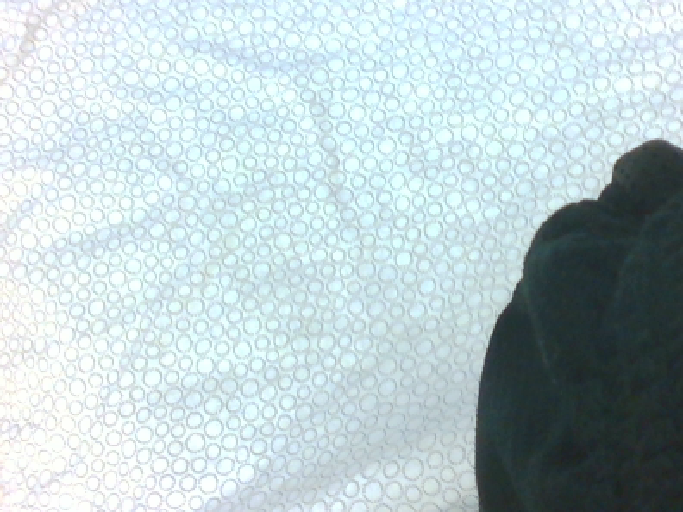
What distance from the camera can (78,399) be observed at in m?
0.981

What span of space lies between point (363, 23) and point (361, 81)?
0.054m

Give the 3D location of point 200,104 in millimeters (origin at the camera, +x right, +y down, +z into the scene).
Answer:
(-133, -143, 983)

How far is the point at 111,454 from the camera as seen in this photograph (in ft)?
3.161

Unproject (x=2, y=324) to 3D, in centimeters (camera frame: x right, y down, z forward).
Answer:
(-32.5, 6.6, 102.4)

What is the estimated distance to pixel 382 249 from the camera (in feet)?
3.014

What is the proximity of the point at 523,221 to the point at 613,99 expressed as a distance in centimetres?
12.8

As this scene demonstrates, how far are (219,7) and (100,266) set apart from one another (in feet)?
0.880

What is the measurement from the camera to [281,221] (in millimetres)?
950

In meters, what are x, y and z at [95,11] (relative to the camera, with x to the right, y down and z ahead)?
(-0.239, -0.239, 1.017)

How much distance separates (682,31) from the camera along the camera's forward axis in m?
0.864

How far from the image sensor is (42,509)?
992mm

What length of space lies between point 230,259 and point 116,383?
0.504 ft

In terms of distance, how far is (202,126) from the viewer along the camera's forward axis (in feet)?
3.217

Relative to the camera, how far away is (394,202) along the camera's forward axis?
0.921 metres

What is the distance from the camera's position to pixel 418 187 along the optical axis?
3.009 ft

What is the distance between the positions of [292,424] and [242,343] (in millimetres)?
88

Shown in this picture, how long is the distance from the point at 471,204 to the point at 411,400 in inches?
6.96
